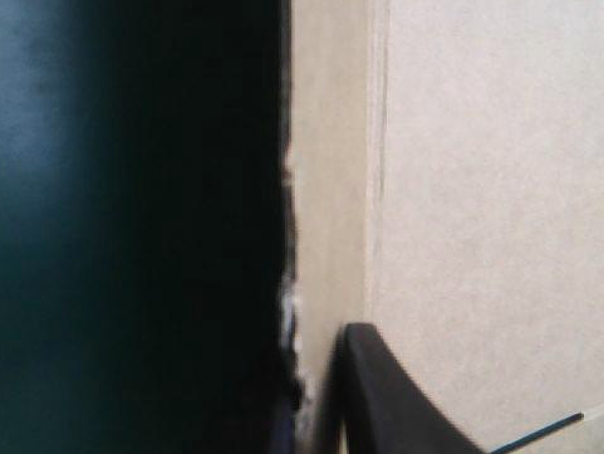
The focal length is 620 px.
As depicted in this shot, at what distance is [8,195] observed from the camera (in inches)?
5.36

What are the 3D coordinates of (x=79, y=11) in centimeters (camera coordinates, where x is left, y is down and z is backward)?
(4.8, -4.7, -13.5)

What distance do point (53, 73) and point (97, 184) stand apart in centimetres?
2.6

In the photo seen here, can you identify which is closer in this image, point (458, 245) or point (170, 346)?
point (170, 346)

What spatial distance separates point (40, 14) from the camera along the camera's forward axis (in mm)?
132

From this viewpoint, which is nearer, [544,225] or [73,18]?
[73,18]

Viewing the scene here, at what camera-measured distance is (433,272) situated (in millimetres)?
207

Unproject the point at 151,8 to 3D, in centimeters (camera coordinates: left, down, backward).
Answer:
(3.4, -5.0, -14.2)

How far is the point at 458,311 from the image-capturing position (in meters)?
0.217

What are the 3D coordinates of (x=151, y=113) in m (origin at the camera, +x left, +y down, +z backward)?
(0.035, -0.027, -0.147)

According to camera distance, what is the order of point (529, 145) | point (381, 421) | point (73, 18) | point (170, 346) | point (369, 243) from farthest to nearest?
point (529, 145), point (369, 243), point (170, 346), point (73, 18), point (381, 421)

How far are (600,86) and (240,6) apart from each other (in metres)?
0.152

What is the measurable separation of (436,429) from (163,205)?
0.094 metres

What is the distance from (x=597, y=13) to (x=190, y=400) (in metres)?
0.193

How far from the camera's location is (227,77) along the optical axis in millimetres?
151

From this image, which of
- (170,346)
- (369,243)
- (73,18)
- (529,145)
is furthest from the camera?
(529,145)

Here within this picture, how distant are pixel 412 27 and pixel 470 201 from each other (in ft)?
0.205

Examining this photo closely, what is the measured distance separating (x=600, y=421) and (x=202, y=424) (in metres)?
0.196

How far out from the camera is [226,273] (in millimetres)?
163

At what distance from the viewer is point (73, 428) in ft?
0.507

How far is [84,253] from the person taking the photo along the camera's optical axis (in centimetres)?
14.7

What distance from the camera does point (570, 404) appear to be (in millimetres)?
264
